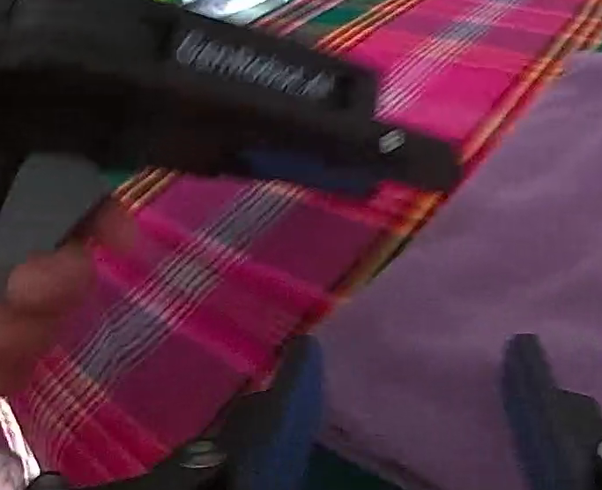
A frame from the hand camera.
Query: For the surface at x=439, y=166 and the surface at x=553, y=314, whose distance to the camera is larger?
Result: The surface at x=439, y=166.
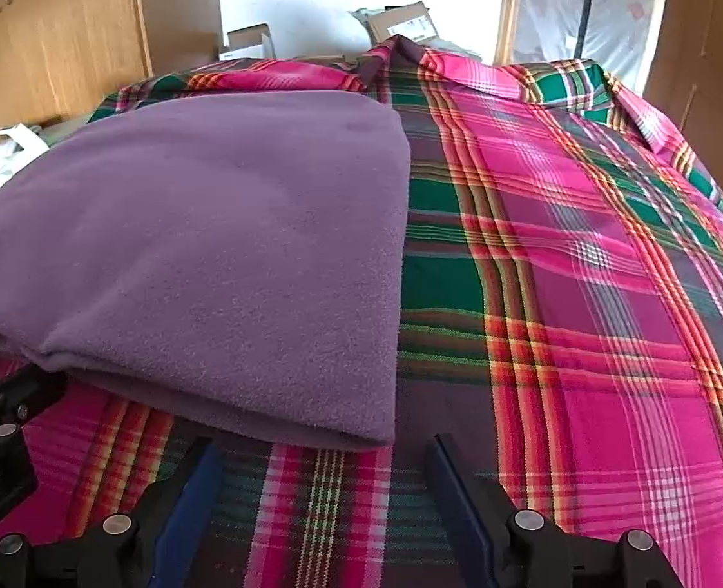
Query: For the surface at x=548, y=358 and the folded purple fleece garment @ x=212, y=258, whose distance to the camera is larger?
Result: The surface at x=548, y=358.
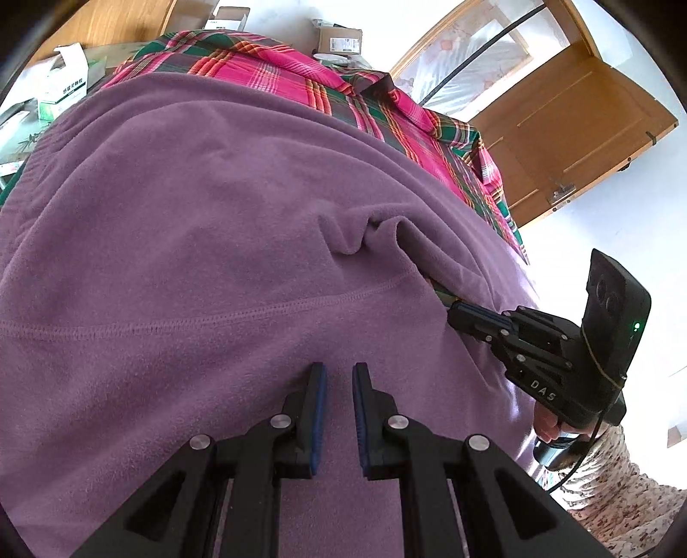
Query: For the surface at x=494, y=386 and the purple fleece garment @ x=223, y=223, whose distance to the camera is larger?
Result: The surface at x=494, y=386.
